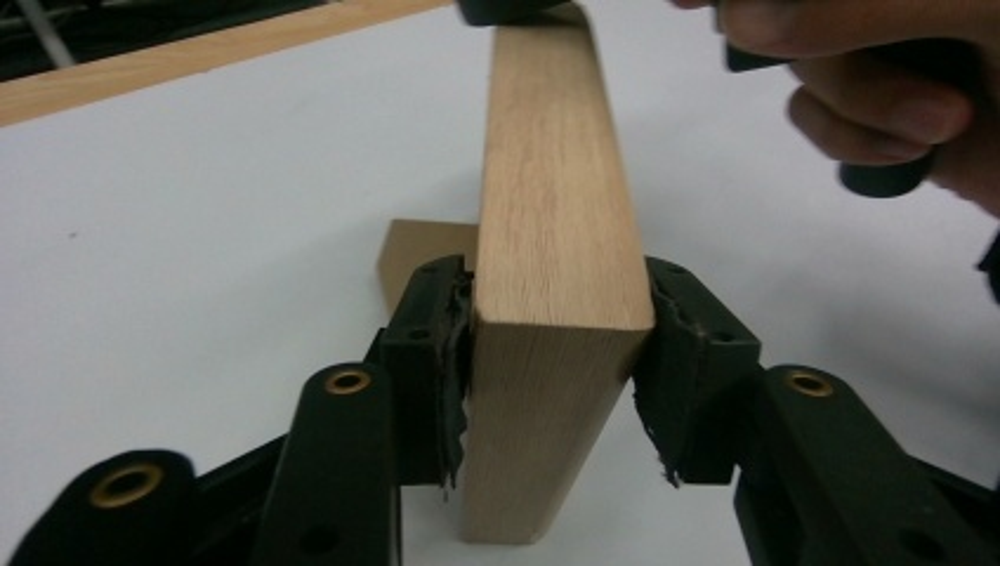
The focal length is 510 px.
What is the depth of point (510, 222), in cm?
8.3
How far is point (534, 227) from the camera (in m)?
0.08
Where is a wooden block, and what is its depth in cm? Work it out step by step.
Position in the image: (564, 305)
Opposite edges: (476, 270), (648, 280)
Apparent size = √((648 - 476)² + (280 - 270)²) = 172 px
Real size ≈ 2.6 cm
Distance from the camera = focal length · real size / apparent size = 510 · 2.6 / 172 = 7.7 cm
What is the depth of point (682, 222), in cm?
27.2
